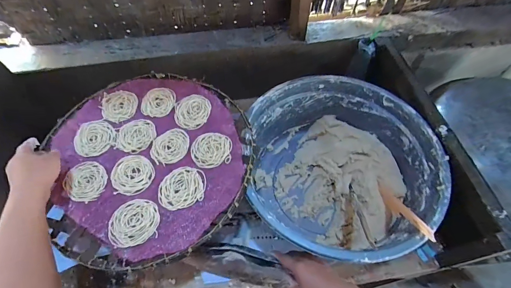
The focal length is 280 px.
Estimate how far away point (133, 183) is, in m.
0.50
